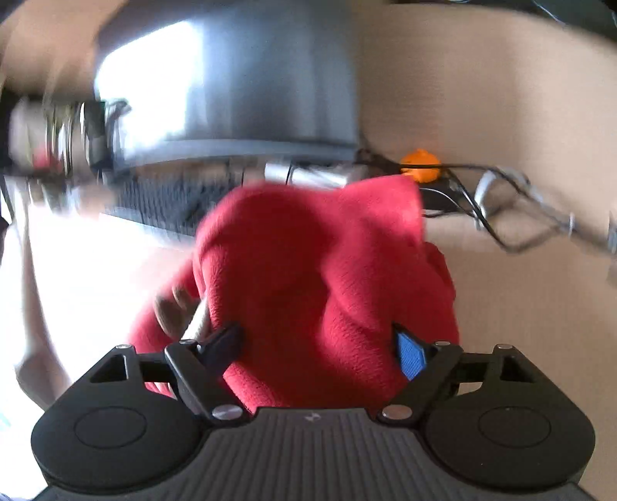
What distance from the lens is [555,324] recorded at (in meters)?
0.216

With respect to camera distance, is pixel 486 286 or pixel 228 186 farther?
pixel 228 186

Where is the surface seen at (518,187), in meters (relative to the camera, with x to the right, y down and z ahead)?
(0.265, -0.094, 0.291)

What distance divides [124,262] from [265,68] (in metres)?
0.337

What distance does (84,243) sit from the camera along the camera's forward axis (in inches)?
17.91

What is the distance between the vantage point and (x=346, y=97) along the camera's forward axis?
0.975 feet

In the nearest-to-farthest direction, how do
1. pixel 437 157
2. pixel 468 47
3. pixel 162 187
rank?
pixel 468 47
pixel 437 157
pixel 162 187

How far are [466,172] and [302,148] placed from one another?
9.19 inches

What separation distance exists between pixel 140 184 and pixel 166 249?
294mm

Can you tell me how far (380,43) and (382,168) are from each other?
192mm

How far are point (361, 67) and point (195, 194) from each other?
1.083 ft

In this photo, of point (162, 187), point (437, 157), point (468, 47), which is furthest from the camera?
point (162, 187)

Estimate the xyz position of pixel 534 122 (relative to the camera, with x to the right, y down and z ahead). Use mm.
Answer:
(289, -179, 258)

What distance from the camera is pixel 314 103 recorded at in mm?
324

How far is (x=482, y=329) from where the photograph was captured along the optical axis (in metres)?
0.242

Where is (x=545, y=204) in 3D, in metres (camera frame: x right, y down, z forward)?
(0.327, -0.081, 0.302)

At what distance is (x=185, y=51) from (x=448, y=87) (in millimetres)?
410

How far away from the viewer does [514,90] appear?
250 millimetres

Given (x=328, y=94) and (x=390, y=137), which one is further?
(x=390, y=137)

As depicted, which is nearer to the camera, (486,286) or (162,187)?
(486,286)

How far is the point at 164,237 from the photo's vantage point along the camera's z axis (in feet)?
1.303

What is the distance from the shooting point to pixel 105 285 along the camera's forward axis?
33.4cm

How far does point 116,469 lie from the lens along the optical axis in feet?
0.113
